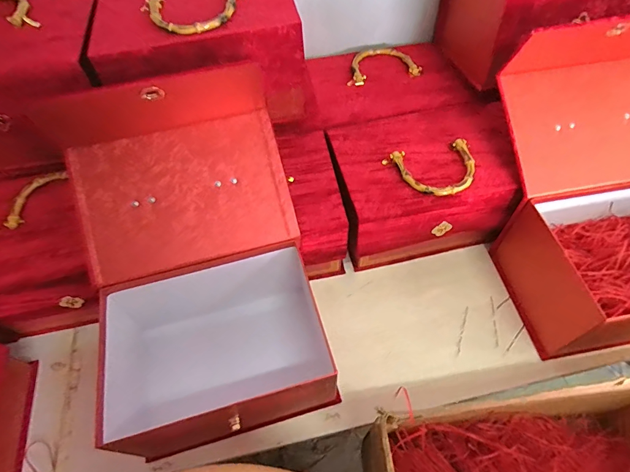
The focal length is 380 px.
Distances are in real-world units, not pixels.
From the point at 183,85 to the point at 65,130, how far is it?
246 millimetres

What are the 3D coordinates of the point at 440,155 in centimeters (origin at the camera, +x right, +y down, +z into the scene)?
(21.8, -14.0, 65.3)

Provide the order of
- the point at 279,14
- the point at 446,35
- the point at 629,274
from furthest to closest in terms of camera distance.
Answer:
the point at 446,35
the point at 629,274
the point at 279,14

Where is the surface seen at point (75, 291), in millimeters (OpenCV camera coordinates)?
(-365, 84, 580)

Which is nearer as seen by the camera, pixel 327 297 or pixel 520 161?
pixel 520 161

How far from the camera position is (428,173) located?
63.6 centimetres

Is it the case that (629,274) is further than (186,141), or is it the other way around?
(629,274)

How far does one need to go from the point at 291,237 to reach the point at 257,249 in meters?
0.054

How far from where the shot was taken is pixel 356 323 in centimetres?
67.4

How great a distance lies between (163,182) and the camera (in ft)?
1.813

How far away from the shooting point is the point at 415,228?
0.632 m

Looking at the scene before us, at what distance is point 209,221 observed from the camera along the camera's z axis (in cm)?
55.8

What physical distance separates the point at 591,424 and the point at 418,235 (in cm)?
53.6

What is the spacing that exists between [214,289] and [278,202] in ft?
0.659

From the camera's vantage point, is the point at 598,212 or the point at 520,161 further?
the point at 598,212

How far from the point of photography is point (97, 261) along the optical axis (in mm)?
536

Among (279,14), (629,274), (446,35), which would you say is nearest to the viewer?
(279,14)

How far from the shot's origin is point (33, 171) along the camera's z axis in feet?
2.088

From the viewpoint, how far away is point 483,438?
66.0 cm

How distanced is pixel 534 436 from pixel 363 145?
1.978 feet

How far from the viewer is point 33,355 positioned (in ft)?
2.162

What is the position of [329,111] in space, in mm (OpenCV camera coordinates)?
(27, -235, 710)

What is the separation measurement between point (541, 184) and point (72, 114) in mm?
738
